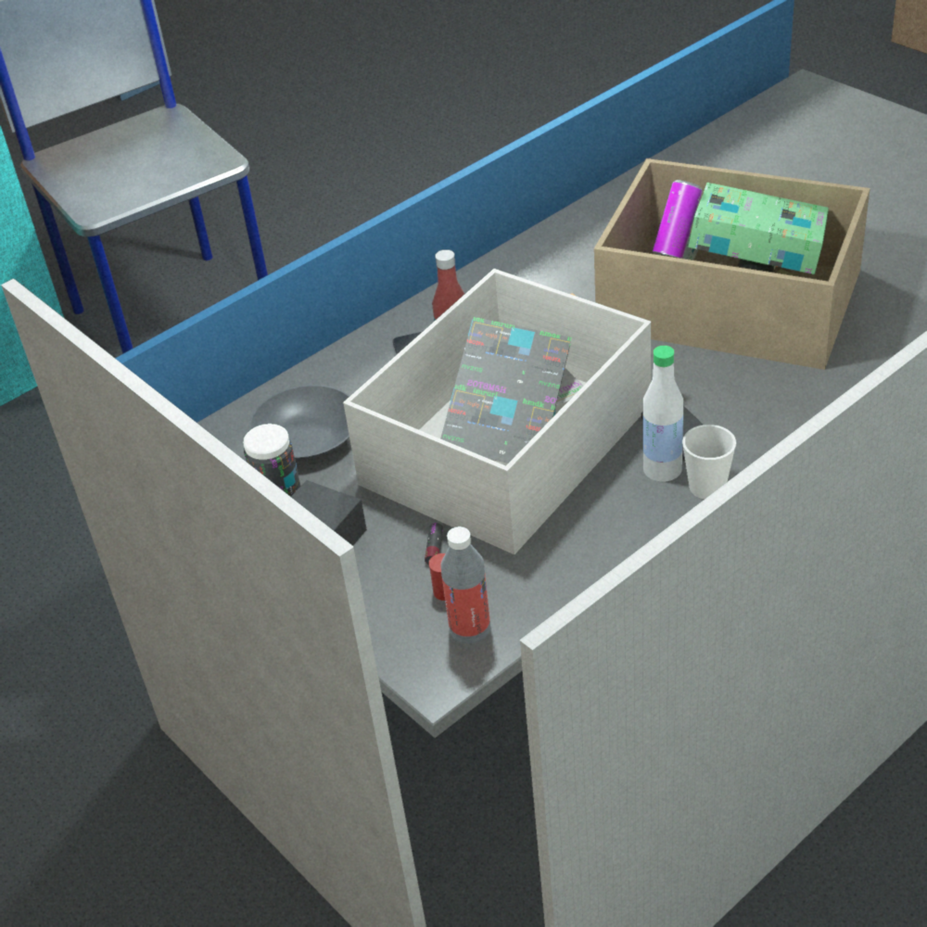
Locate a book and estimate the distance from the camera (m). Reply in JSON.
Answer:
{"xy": [504, 388], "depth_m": 2.274}

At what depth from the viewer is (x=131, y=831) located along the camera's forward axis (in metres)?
2.615

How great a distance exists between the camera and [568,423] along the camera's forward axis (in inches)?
85.33

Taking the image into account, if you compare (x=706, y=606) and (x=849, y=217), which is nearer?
(x=706, y=606)

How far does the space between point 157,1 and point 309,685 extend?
3952mm

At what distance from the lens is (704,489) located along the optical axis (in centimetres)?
220.7

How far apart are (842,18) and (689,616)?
3475mm

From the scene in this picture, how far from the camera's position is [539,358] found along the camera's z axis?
7.529ft

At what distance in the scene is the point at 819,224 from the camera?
2.480 meters

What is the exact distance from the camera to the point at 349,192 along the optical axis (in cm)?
417.4

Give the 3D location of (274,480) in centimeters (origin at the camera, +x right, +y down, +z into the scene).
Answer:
(-28.5, 2.6, 220.2)

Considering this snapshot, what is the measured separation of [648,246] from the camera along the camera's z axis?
2.734m

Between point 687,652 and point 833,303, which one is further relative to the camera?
point 833,303

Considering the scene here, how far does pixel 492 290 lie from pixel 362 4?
117.96 inches

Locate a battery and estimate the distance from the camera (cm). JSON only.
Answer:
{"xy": [433, 541], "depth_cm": 217.5}

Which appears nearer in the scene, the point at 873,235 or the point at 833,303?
the point at 833,303

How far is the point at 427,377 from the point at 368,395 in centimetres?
15.7

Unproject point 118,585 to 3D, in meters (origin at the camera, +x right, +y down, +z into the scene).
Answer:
(-0.585, 0.207, 2.470)

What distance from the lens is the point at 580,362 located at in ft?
7.969
